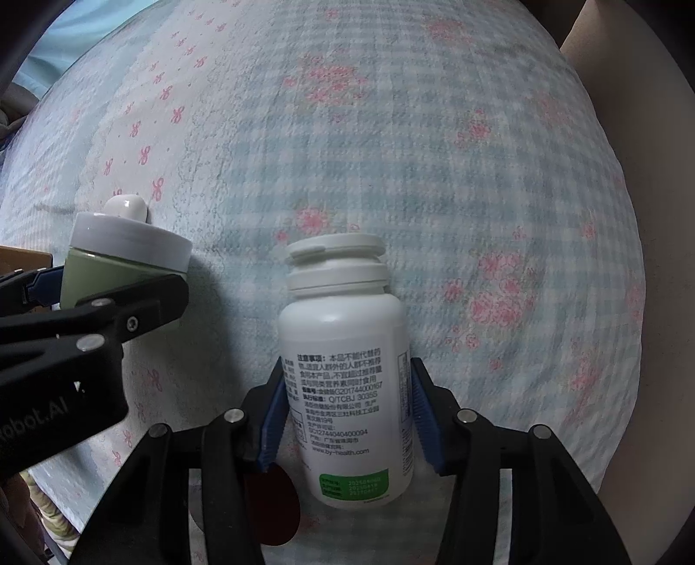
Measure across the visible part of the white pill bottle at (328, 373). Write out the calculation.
Real span ≈ 5.1 cm
Edge pixels: (284, 378), (410, 364)
Span in pixels = √((410 - 284)² + (378 - 364)²) = 127 px
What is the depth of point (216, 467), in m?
0.056
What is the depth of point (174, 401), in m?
0.132
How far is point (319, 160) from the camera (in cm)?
12.7
